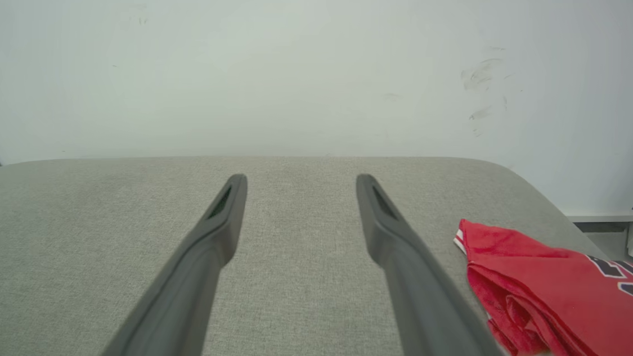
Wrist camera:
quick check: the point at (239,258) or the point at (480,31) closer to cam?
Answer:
The point at (239,258)
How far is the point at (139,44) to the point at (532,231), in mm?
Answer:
801 millimetres
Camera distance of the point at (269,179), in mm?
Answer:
441 millimetres
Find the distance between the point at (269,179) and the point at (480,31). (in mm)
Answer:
521 millimetres
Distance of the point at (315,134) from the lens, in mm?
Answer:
685 millimetres
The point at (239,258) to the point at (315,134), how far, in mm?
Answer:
440 millimetres
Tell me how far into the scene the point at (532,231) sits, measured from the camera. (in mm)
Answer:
354 millimetres
